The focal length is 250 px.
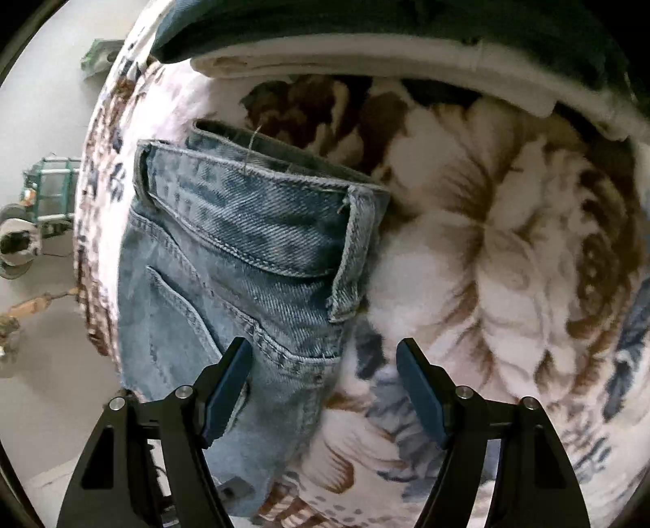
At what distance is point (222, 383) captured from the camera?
78 mm

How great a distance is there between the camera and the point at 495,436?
55mm

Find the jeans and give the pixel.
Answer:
(244,260)

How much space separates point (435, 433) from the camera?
0.061 m

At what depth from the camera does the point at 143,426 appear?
53mm

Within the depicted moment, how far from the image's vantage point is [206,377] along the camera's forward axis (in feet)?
0.254

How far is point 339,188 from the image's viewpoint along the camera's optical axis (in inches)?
3.25

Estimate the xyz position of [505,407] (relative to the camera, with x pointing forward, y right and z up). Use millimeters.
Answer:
(59, 60, -45)

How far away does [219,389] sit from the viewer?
74mm

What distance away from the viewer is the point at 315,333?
10.6 centimetres

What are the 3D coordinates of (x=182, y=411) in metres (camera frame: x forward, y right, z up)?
(0.058, -0.043, -0.041)
